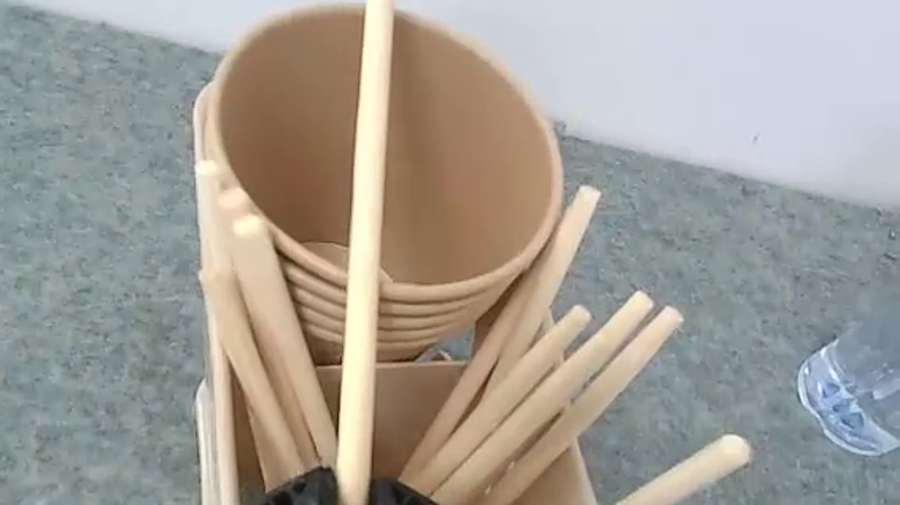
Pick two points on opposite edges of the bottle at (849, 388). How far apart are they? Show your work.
Actual size: about 6.1 cm
Edge pixels: (849, 329), (849, 450)
Size in the image = 450 - 329 = 121 px
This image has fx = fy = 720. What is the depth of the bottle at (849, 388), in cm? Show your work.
Distance from the camera = focal length * actual size / size in the image = 720 * 6.1 / 121 = 36.3 cm
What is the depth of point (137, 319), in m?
0.301
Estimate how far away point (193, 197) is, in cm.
33.5
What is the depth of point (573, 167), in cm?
40.9
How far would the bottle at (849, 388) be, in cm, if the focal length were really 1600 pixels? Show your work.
Distance from the camera = focal length * actual size / size in the image = 1600 * 6.1 / 121 = 80.7 cm
